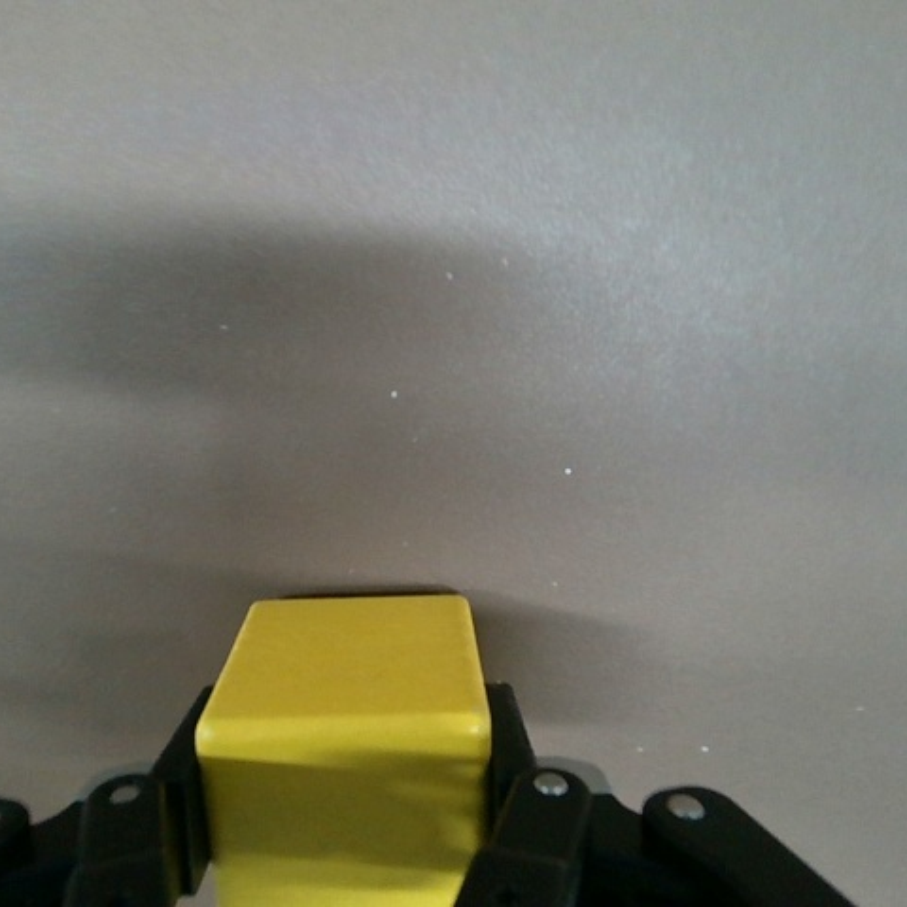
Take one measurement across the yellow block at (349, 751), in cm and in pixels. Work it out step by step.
Real span ≈ 4.8 cm
Endpoints: (197, 751), (488, 751)
Span in pixels = 488 − 197 = 291 px
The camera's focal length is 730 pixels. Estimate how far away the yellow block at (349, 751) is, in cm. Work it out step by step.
Distance = focal length × real span ÷ span in pixels = 730 × 4.8 ÷ 291 = 12.0 cm
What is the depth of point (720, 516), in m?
0.168
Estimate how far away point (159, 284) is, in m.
0.158
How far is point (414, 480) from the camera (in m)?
0.167
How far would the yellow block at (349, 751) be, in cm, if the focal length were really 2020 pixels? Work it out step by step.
Distance = focal length × real span ÷ span in pixels = 2020 × 4.8 ÷ 291 = 33.3 cm
